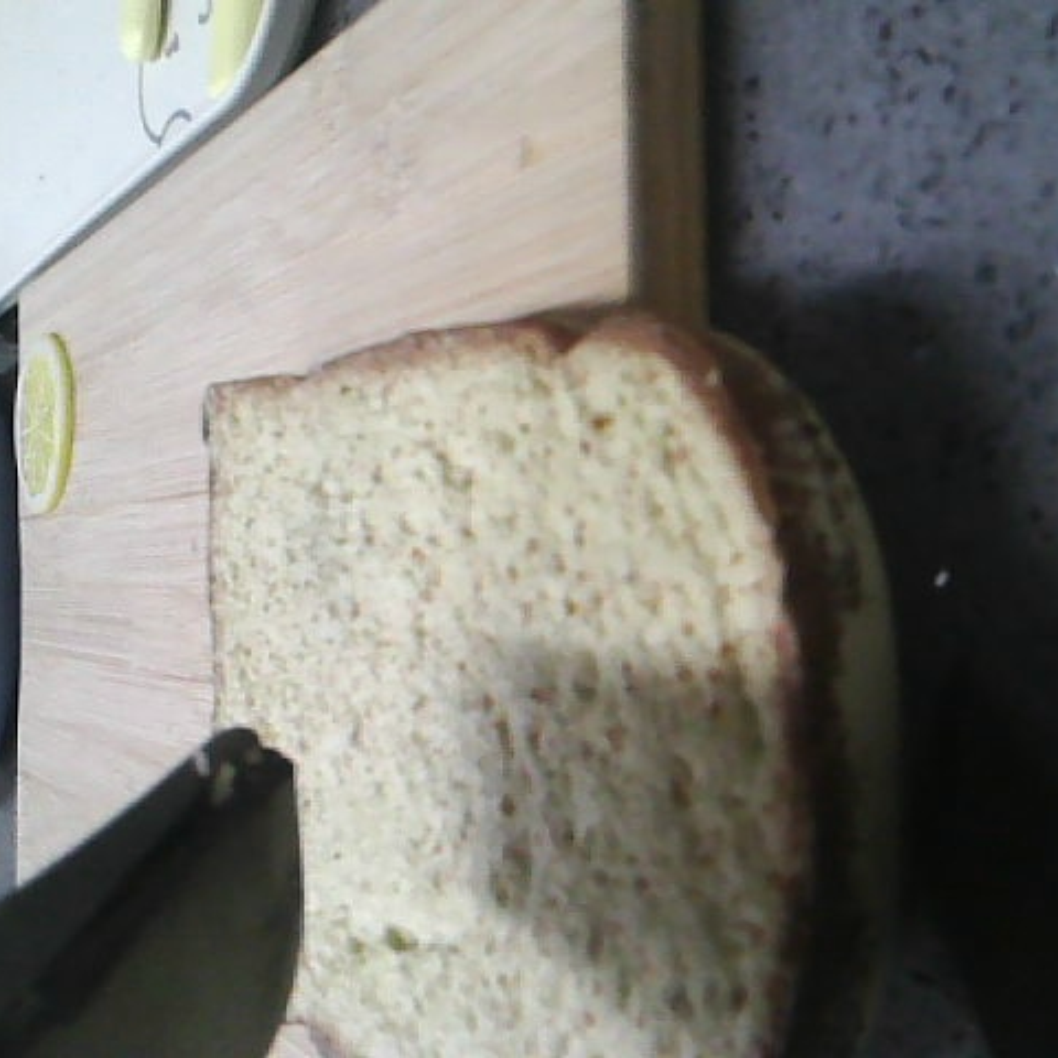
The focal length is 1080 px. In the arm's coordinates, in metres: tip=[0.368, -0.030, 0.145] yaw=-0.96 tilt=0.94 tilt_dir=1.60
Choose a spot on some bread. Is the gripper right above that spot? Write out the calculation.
Bread: at (510, 611)
Where the gripper would land: (641, 795)
Offset right in the image ≈ -0.022 m
Offset up in the image ≈ 0.020 m
Image right, in the arm's axes = (cos(yaw), sin(yaw)) = (cos(-0.96), sin(-0.96)) = (0.574, -0.819)
Image up, in the arm's axes = (-sin(yaw), cos(yaw)) = (0.819, 0.574)
Move = offset right × image right + offset up × image up = -0.022 × (0.574, -0.819) + 0.020 × (0.819, 0.574) = (0.004, 0.029) m
Goal = tip + move = (0.368, -0.030) + (0.004, 0.029) = (0.372, -0.001) m
Length of the move = √(0.004² + 0.029²) = 0.029 m
Lined up (within 0.02 m)? 0.029 ≥ 0.02, so no
